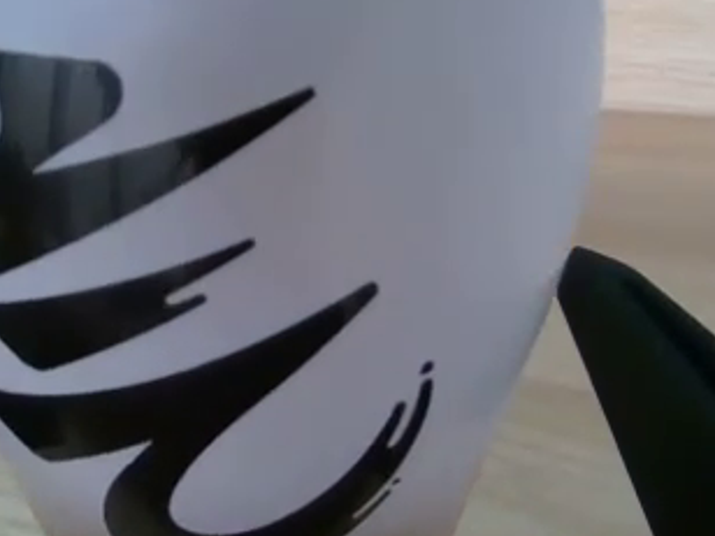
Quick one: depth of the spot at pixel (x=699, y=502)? About 0.10 m
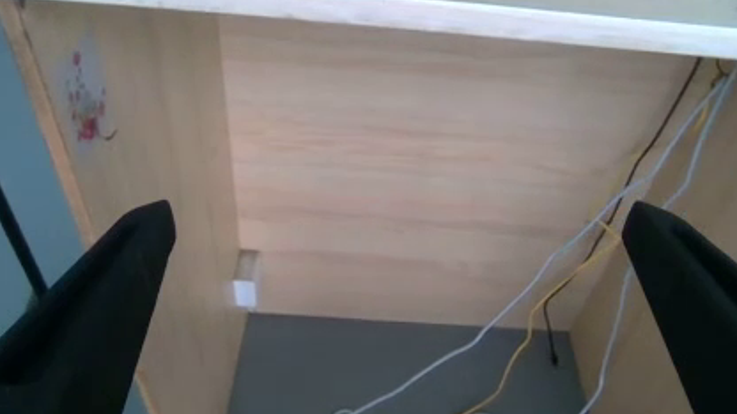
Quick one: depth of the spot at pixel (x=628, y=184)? About 0.96 m
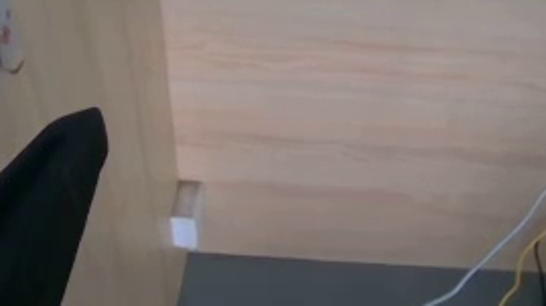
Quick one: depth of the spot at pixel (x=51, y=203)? About 0.10 m
